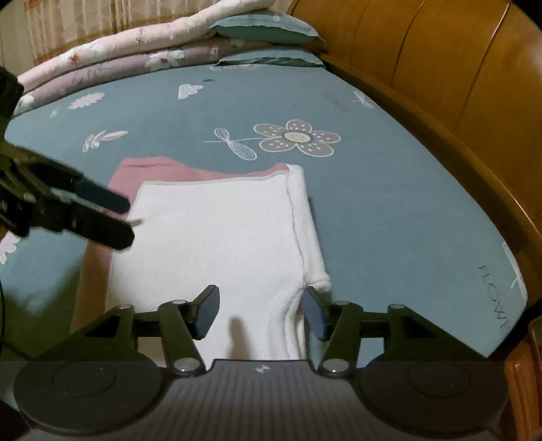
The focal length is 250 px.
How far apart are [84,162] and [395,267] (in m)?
0.520

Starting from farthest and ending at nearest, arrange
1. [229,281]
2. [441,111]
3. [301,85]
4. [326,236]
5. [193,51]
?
[193,51] → [301,85] → [441,111] → [326,236] → [229,281]

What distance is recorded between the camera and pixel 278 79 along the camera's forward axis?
68.7cm

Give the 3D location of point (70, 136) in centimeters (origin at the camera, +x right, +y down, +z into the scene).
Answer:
(-46.0, -22.8, 43.9)

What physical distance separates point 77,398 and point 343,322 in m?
0.083

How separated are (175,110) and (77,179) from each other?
1.306 ft

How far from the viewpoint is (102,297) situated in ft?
0.587

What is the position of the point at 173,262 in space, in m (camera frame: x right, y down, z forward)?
(-0.077, 0.026, 0.207)

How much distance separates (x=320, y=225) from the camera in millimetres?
291

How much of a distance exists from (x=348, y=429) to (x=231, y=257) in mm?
181

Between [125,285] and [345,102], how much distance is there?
0.652 m

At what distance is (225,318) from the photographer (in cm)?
18.3

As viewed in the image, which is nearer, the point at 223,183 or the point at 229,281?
the point at 229,281

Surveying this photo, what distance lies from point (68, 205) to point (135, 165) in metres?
0.218

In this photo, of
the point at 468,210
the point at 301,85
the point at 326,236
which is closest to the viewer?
the point at 326,236

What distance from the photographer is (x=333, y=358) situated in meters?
0.060

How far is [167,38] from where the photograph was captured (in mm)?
705

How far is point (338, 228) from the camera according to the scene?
0.291 meters

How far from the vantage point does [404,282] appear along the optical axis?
0.799 ft

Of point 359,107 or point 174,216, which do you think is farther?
point 359,107

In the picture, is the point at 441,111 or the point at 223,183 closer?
the point at 223,183

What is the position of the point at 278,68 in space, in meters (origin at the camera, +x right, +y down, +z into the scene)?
(0.059, -0.608, 0.791)

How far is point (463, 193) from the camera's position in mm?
361
